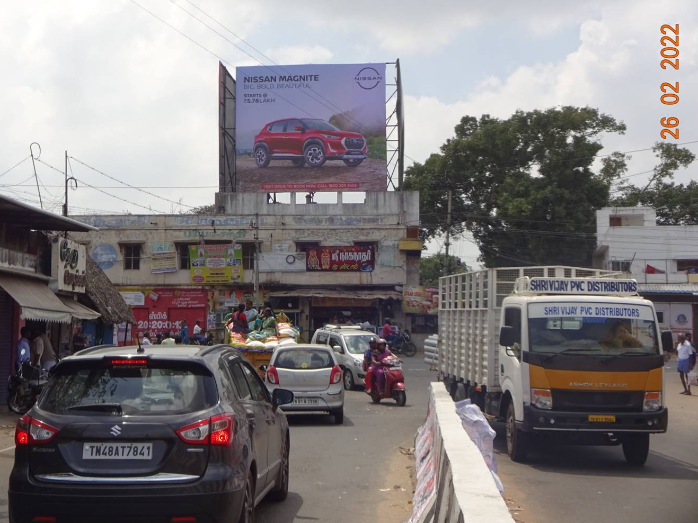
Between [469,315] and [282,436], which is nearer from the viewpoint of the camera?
[282,436]

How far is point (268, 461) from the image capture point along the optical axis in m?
7.02

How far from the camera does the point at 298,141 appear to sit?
148 feet

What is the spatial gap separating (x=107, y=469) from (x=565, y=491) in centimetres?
563

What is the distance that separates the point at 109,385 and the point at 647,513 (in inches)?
213

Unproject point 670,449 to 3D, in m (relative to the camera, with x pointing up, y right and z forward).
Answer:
(-3.01, 5.14, 12.56)

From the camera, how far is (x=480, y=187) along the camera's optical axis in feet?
159

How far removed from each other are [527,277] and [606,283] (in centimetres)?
122

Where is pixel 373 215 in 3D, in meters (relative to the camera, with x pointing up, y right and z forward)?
(2.60, 1.38, 44.56)

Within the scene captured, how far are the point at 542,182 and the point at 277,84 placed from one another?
16.2 metres

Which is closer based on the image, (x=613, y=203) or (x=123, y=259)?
(x=123, y=259)

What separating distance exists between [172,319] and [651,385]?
37.4 m

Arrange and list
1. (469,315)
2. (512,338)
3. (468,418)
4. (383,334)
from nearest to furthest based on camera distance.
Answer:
(468,418) → (512,338) → (469,315) → (383,334)

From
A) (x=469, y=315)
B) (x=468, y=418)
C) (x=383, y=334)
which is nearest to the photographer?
(x=468, y=418)

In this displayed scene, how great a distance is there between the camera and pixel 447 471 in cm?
595

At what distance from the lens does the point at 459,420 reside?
8407 millimetres

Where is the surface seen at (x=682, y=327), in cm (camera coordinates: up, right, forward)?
(-366, 1838, 4326)

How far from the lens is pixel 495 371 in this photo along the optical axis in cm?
1286

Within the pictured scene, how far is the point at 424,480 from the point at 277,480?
1.51m

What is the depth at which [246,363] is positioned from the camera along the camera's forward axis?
743 centimetres

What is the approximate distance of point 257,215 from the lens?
145 feet

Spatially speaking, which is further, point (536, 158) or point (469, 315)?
point (536, 158)

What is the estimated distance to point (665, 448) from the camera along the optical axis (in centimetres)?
1274
